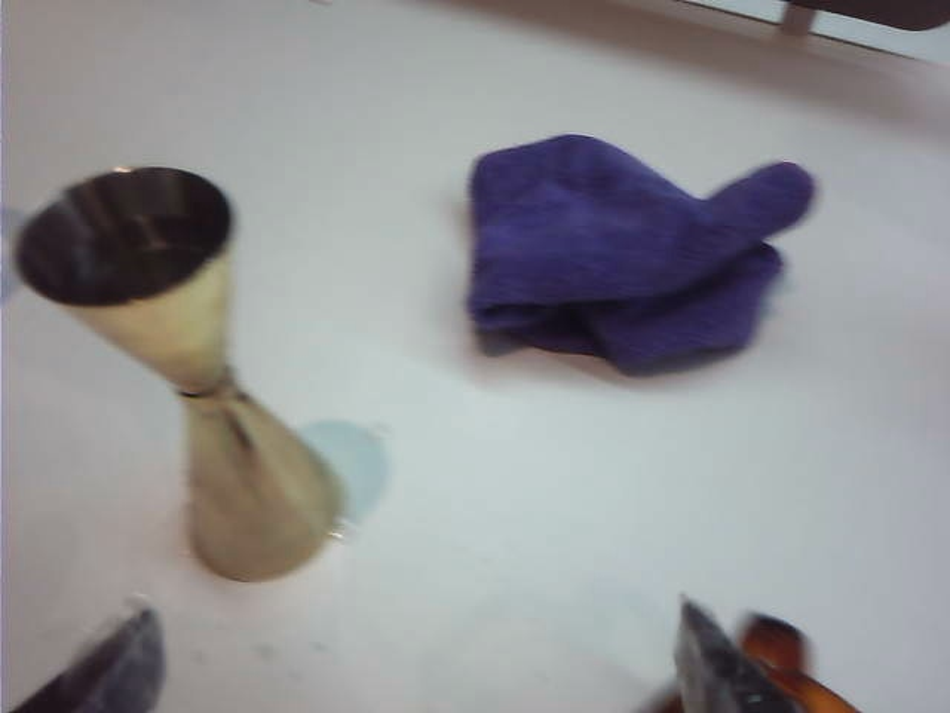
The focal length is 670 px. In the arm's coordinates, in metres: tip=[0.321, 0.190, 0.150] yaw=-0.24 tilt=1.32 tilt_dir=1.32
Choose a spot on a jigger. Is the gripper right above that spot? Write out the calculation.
Jigger: at (126, 251)
Spot straight below the gripper: below the picture
Gap right in the picture ~ -0.073 m
Gap up in the picture ~ 0.081 m
Picture right, in the arm's axes = (cos(yaw), sin(yaw)) = (cos(-0.24), sin(-0.24)) = (0.971, -0.238)
Picture up, in the arm's axes = (-sin(yaw), cos(yaw)) = (0.238, 0.971)
Move = gap right * picture right + gap up * picture up = -0.073 * (0.971, -0.238) + 0.081 * (0.238, 0.971) = (-0.052, 0.096) m
Goal = tip + move = (0.321, 0.190) + (-0.052, 0.096) = (0.269, 0.286) m
Distance to move = sqrt((-0.052)**2 + 0.096**2) = 0.109 m
Lined up (within 0.02 m)? 0.109 >= 0.02, so no
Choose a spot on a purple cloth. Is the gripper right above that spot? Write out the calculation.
Purple cloth: at (601, 260)
Spot straight below the gripper: below the picture
Gap right in the picture ~ 0.053 m
Gap up in the picture ~ 0.170 m
Picture right, in the arm's axes = (cos(yaw), sin(yaw)) = (cos(-0.24), sin(-0.24)) = (0.971, -0.238)
Picture up, in the arm's axes = (-sin(yaw), cos(yaw)) = (0.238, 0.971)
Move = gap right * picture right + gap up * picture up = 0.053 * (0.971, -0.238) + 0.170 * (0.238, 0.971) = (0.092, 0.152) m
Goal = tip + move = (0.321, 0.190) + (0.092, 0.152) = (0.413, 0.342) m
Distance to move = sqrt(0.092**2 + 0.152**2) = 0.178 m
Lined up (within 0.02 m)? 0.178 >= 0.02, so no
